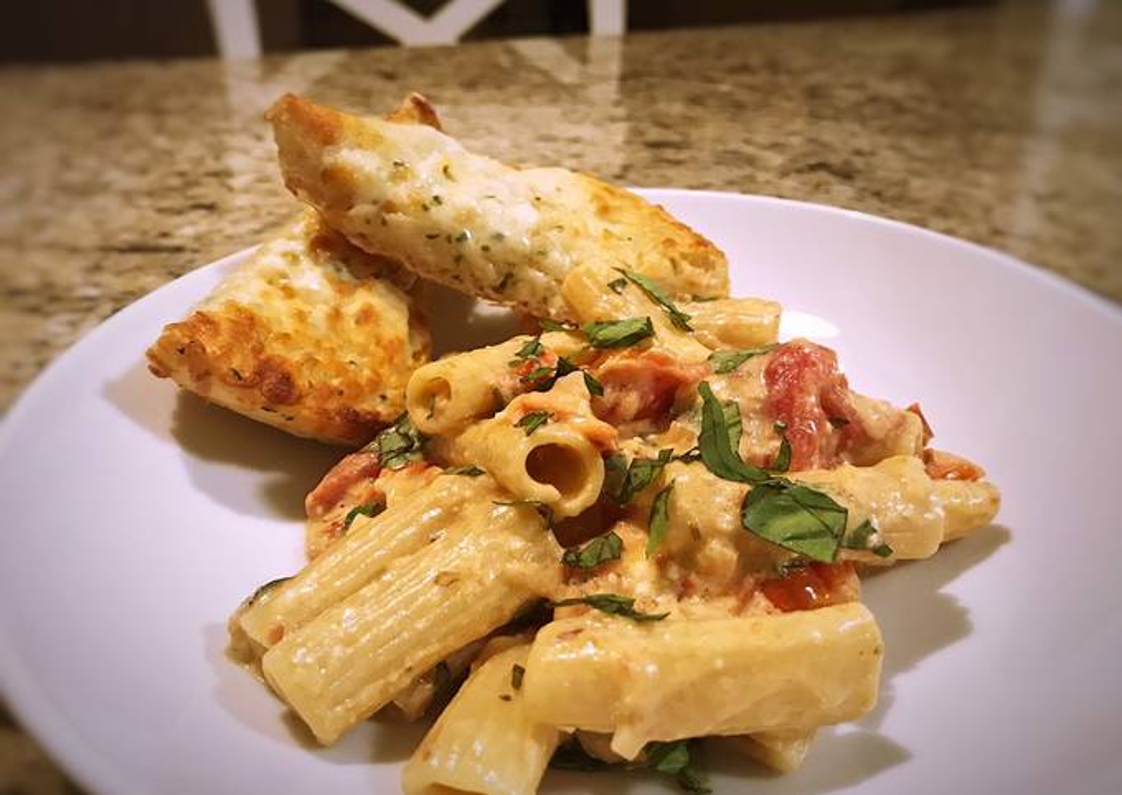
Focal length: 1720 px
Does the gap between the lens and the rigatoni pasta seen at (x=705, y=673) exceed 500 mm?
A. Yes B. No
B

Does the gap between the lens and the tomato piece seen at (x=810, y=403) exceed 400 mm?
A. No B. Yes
A

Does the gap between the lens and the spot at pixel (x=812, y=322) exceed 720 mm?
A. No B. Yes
A

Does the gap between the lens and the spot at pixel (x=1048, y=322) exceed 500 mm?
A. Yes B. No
B

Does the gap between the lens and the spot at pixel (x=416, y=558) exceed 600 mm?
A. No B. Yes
A

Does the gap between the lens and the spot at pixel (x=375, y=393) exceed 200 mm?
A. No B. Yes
B

